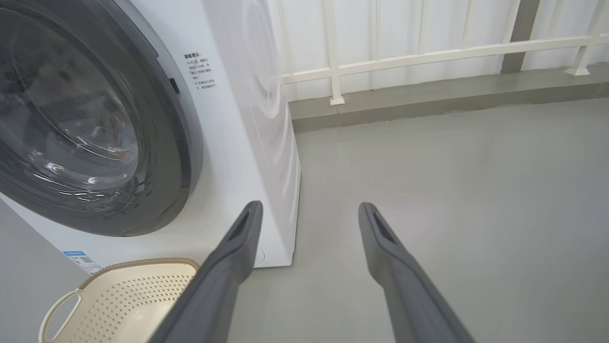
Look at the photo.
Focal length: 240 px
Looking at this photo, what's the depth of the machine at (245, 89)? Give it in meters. Depth: 0.379m.
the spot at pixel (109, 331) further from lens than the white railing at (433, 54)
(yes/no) No.
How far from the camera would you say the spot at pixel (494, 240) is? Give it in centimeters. 56.2cm or so.
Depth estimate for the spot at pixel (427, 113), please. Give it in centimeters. Roughly 104.5cm.
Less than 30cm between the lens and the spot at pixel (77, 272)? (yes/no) No.
